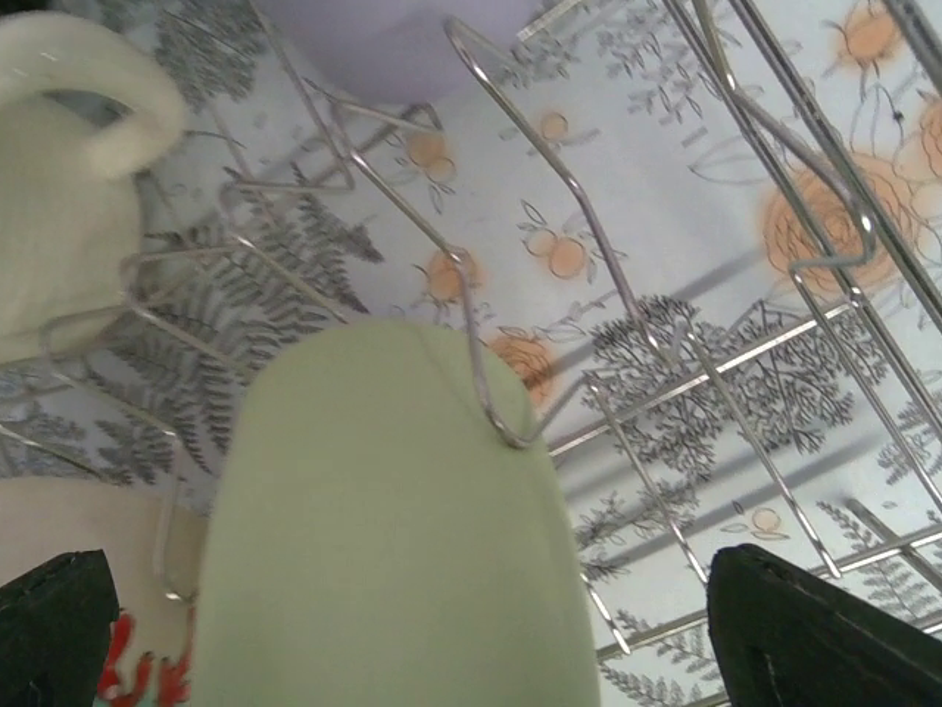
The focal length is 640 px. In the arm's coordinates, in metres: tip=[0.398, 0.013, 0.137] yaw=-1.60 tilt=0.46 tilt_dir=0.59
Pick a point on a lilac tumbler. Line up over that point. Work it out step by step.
Lilac tumbler: pixel (376, 44)
Spot straight below the gripper: (440, 532)
Error right in the picture ≈ -0.022 m
Error up in the picture ≈ 0.103 m
Picture right, in the arm's axes = (cos(yaw), sin(yaw)) = (cos(-1.60), sin(-1.60)) = (-0.029, -1.000)
Picture up, in the arm's axes = (-sin(yaw), cos(yaw)) = (1.000, -0.029)
Move = error right · picture right + error up · picture up = -0.022 · (-0.029, -1.000) + 0.103 · (1.000, -0.029) = (0.104, 0.019) m
New position = tip + move = (0.398, 0.013) + (0.104, 0.019) = (0.502, 0.032) m
Length of the move = √(0.104² + 0.019²) = 0.106 m
Lined up before the move (within 0.02 m)? 0.106 ≥ 0.02, so no
